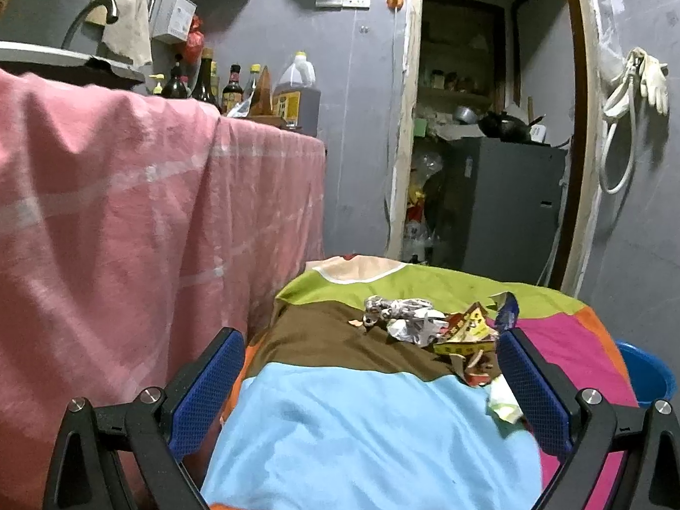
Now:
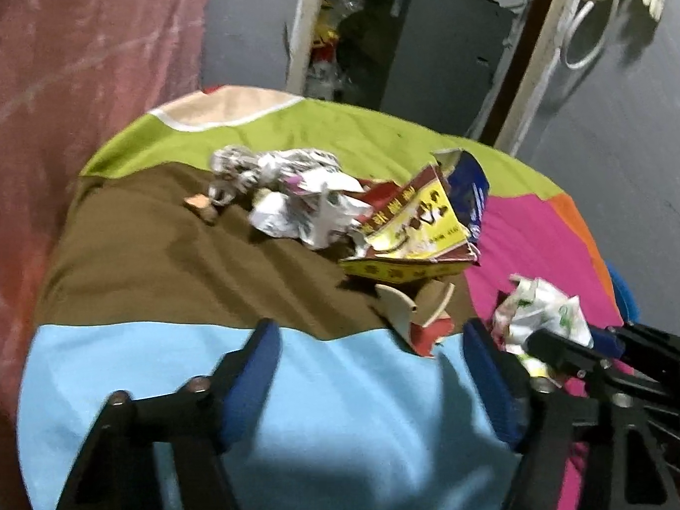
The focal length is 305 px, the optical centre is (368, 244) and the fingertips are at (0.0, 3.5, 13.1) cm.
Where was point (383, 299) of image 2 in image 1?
[453, 361]
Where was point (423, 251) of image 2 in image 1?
[470, 339]
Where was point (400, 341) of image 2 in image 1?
[461, 381]
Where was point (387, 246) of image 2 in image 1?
[455, 339]
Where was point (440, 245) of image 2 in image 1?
[478, 336]
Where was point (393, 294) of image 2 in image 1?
[457, 357]
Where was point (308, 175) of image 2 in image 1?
[417, 311]
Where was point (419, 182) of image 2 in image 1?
[470, 310]
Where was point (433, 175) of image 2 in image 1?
[477, 305]
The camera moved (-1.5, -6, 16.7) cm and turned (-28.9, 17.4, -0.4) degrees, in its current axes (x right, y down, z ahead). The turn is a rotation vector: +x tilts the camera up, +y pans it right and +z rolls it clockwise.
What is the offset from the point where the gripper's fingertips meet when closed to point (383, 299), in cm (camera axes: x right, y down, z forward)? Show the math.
Match in image 1: (453, 361)
Lens distortion: too large to triangulate
Depth by eye ≈ 13.5 cm
Right of the camera = (x − centre x) × depth / focal length = (383 − 368) × 13.5 / 305 = 0.7 cm
Down from the camera = (y − centre y) × depth / focal length = (299 − 244) × 13.5 / 305 = 2.4 cm
Offset = (right, down, depth) − fingertips = (0.7, 2.4, 13.5) − (0.0, 3.5, 13.1) = (0.7, -1.1, 0.4) cm
Between the fingers? maybe
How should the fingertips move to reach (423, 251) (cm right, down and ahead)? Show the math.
Match in image 1: (470, 339)
Lens distortion: too large to triangulate
Depth by eye ≈ 13.6 cm
Right of the camera = (x − centre x) × depth / focal length = (423 − 368) × 13.6 / 305 = 2.5 cm
Down from the camera = (y − centre y) × depth / focal length = (251 − 244) × 13.6 / 305 = 0.3 cm
Offset = (right, down, depth) − fingertips = (2.5, 0.3, 13.6) − (0.0, 3.5, 13.1) = (2.5, -3.2, 0.5) cm
Between the fingers? no
